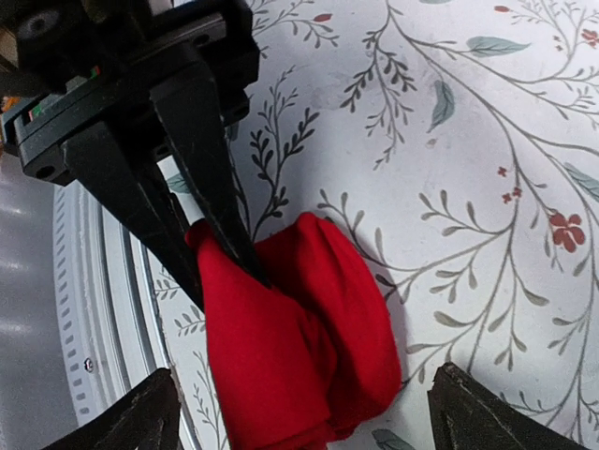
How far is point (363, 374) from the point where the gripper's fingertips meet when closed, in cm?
2.0

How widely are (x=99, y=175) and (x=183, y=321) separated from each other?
0.09 meters

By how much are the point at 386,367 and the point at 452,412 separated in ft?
0.09

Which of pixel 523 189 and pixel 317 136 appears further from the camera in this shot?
pixel 317 136

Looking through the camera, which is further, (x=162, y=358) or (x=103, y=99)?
(x=162, y=358)

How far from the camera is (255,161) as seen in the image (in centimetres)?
15.1

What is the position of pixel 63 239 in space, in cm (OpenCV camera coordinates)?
(-20.4, 1.4, 22.1)

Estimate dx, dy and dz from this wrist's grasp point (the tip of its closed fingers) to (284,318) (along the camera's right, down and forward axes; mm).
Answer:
(-7, -22, 4)

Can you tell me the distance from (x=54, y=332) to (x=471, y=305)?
0.29 metres

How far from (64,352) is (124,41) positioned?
0.775 ft

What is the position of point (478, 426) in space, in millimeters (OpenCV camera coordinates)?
(46, 53, 63)

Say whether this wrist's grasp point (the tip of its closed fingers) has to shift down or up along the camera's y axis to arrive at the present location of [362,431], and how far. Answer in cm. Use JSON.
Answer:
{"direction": "down", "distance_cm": 2.6}

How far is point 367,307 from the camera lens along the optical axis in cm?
10.6

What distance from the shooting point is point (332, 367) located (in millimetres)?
103

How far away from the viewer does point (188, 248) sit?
0.11m

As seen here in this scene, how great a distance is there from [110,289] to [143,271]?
3.7 centimetres

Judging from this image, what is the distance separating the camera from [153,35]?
0.276 ft

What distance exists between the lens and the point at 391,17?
140 mm

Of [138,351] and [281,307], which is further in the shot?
[138,351]

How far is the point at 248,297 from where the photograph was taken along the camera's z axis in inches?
3.78

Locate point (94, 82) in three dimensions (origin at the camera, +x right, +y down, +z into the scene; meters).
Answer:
(-0.066, -0.044, 0.080)

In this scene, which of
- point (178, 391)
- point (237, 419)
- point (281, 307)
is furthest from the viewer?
point (178, 391)

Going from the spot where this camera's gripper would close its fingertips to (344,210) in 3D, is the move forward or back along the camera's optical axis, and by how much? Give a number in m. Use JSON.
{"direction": "forward", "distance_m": 0.033}

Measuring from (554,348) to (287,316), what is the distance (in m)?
0.10

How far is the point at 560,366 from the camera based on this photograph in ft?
0.26

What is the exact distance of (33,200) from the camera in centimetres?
28.3

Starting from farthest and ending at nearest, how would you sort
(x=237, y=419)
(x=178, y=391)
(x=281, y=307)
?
(x=178, y=391), (x=281, y=307), (x=237, y=419)
